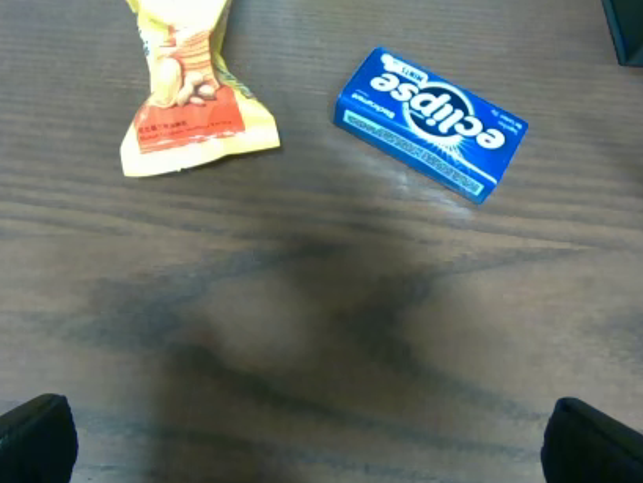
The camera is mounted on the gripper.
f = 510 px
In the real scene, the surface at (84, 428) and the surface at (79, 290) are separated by five centimetres, point to point.
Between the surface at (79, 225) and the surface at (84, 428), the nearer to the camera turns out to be the surface at (84, 428).
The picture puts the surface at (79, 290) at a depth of twenty centimetres.
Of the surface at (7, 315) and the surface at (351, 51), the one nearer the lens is the surface at (7, 315).
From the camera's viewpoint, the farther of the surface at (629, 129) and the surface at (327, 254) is the surface at (629, 129).
